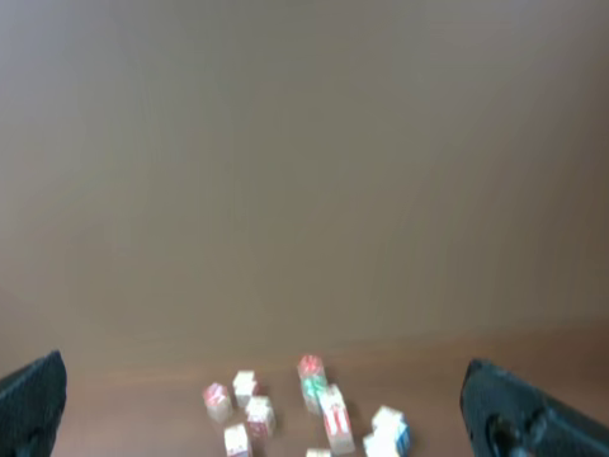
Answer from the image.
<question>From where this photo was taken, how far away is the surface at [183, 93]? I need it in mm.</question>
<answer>About 595 mm.</answer>
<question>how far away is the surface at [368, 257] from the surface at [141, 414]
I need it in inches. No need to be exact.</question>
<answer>About 19 in.</answer>
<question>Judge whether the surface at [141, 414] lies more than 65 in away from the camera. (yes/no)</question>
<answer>No.</answer>
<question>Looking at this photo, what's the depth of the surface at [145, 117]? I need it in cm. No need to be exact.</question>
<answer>About 61 cm.</answer>
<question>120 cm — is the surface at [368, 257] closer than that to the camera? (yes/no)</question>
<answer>Yes.</answer>
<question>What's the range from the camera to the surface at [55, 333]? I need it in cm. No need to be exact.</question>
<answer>About 79 cm.</answer>
